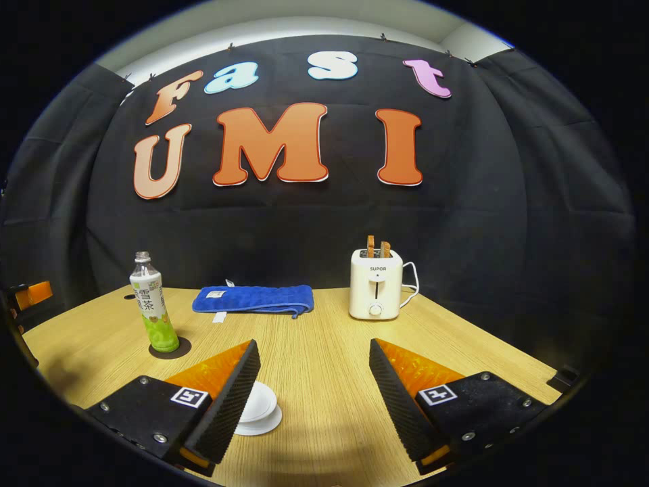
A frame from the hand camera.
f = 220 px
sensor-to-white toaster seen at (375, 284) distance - 55 cm.
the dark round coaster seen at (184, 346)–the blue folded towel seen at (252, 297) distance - 31 cm.
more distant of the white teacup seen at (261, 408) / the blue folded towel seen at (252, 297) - The blue folded towel.
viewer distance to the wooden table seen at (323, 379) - 32 cm.
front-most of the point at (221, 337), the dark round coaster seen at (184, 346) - The dark round coaster seen at (184, 346).
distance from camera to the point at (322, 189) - 80 cm.
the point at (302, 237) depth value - 82 cm.
